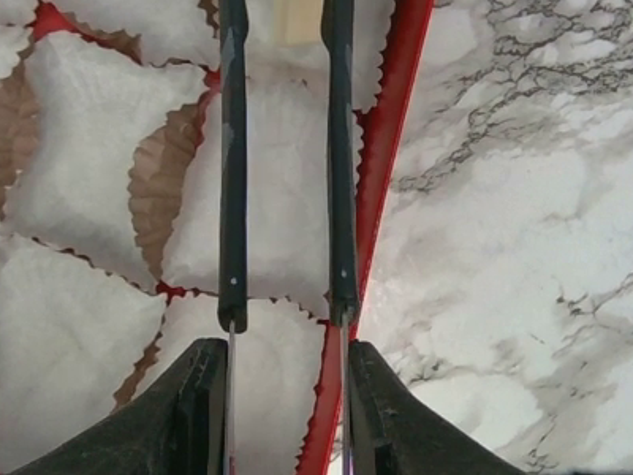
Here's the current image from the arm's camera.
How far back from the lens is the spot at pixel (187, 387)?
11.1 cm.
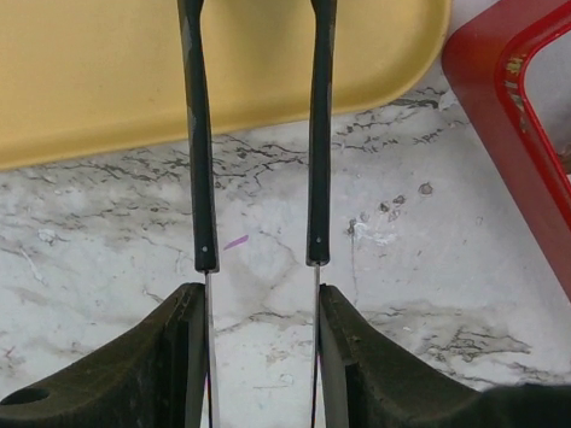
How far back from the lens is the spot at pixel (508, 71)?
14.9 cm.
